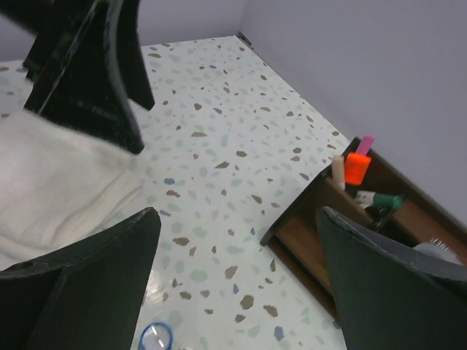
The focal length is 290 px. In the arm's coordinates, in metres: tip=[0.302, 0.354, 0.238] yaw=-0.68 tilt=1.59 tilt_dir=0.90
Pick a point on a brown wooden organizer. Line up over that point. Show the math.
Brown wooden organizer: at (419, 222)
Going straight down, the gripper lands at: (188, 326)
Gap right in the image ≈ 0.230 m
Gap up in the image ≈ 0.088 m
Image right, in the arm's axes = (cos(yaw), sin(yaw)) = (cos(-0.68), sin(-0.68)) = (0.778, -0.629)
Image up, in the arm's axes = (-sin(yaw), cos(yaw)) = (0.629, 0.778)
Move = gap right × image right + gap up × image up = 0.230 × (0.778, -0.629) + 0.088 × (0.629, 0.778) = (0.234, -0.076) m
Goal = tip + move = (0.302, 0.354) + (0.234, -0.076) = (0.536, 0.278) m
Distance to move = √(0.234² + (-0.076)²) = 0.246 m
Already lined up (within 0.02 m)? 0.246 ≥ 0.02, so no
